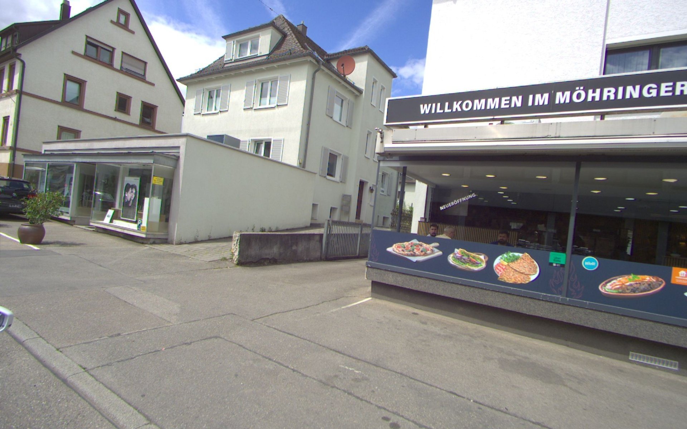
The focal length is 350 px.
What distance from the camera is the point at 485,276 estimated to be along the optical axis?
18.3ft

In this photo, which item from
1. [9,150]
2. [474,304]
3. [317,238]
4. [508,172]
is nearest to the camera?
[474,304]

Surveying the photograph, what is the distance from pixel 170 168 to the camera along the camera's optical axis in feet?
33.4

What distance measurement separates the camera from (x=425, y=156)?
244 inches

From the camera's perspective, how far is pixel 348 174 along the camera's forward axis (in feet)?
62.1

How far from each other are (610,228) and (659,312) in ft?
34.2

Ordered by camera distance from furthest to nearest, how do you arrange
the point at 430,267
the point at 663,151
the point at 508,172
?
the point at 508,172, the point at 430,267, the point at 663,151

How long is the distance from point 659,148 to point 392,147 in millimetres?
3527

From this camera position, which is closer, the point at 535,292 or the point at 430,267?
the point at 535,292

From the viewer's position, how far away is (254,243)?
890 cm

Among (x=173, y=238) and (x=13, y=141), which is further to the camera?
(x=13, y=141)

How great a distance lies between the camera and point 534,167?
5345 millimetres

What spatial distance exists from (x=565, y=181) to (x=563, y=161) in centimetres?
181

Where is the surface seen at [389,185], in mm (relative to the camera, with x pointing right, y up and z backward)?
(2904, 2469, -23169)

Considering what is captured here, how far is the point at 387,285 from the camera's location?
259 inches

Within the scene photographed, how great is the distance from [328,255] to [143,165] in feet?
19.9

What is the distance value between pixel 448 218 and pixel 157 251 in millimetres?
7806

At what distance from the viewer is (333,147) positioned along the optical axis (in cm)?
1763

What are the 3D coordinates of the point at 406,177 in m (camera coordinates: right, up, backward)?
(1.20, 0.88, -6.87)

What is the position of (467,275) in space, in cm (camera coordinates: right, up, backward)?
(200, -81, -574)

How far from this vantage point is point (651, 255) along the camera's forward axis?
11.9 m

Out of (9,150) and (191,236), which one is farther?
(9,150)

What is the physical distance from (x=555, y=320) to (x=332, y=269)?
590 cm
